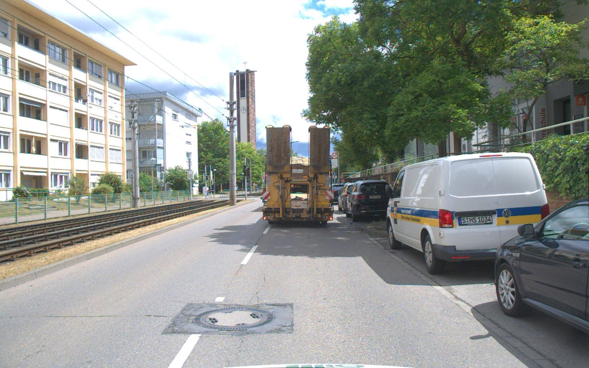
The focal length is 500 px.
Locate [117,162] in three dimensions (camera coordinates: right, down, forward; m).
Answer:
(-19.40, -1.87, 53.03)

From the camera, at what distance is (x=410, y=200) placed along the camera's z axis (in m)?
10.1

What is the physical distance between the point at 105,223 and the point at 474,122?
19053 mm

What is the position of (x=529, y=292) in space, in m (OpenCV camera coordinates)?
(2.53, 1.17, 5.46)

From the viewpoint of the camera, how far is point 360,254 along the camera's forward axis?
11.0m

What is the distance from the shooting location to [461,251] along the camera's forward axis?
7.80 meters

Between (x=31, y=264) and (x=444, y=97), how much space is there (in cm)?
1091

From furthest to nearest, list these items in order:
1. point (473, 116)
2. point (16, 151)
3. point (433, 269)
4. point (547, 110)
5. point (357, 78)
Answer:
point (16, 151)
point (547, 110)
point (357, 78)
point (473, 116)
point (433, 269)

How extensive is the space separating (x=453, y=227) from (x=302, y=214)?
997 cm

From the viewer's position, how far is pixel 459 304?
7.29 metres

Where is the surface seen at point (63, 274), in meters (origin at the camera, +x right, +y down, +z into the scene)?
(-4.12, 1.55, 8.63)

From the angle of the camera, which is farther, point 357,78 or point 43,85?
point 43,85

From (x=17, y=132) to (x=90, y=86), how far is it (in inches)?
468

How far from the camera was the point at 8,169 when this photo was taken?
118ft

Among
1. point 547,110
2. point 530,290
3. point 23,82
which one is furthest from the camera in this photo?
point 23,82

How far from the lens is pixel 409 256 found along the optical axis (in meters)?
10.7

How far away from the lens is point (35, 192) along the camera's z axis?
34.7m

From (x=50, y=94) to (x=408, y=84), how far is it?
36.1m

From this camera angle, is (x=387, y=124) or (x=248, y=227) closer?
(x=387, y=124)

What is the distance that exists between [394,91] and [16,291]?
10271 mm

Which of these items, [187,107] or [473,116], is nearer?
[473,116]

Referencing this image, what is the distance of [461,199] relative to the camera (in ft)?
25.8

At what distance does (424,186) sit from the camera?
9239 millimetres
